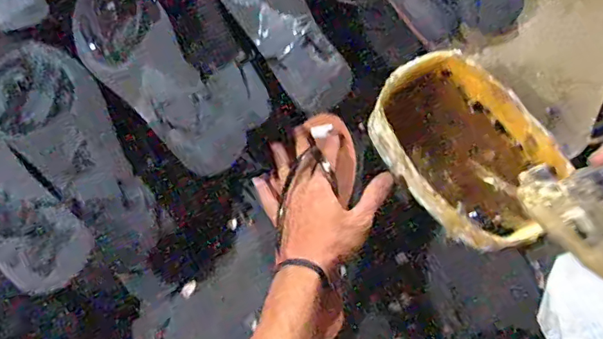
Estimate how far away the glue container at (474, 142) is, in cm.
50.1
